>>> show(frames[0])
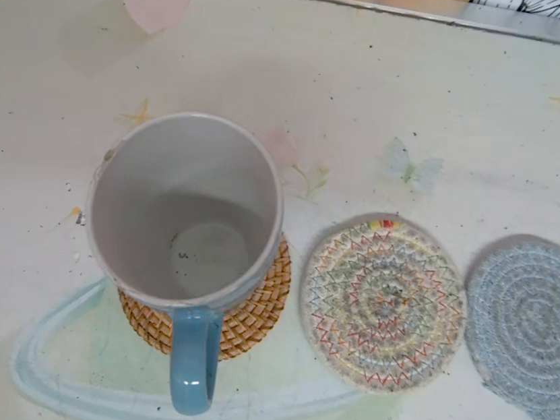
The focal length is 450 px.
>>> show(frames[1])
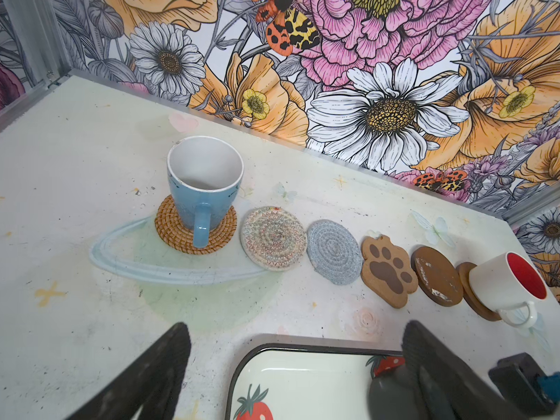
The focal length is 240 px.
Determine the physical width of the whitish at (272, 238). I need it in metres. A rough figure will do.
0.10m
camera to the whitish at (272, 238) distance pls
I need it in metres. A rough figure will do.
0.37m
